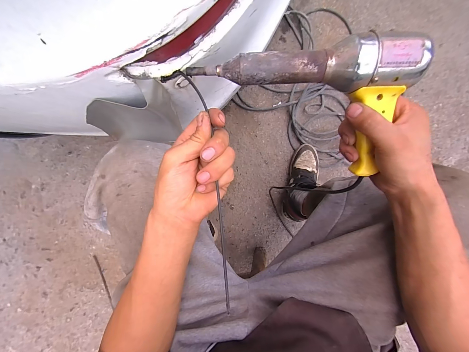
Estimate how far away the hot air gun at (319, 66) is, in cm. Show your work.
Edge pixels: (184, 69), (427, 69)
Real span ~ 26.4 cm
Span in the image = 427 - 184 = 243 px
Focal length ~ 200 px
Depth = focal length * real span / span in the image = 200 * 26.4 / 243 = 21.7 cm
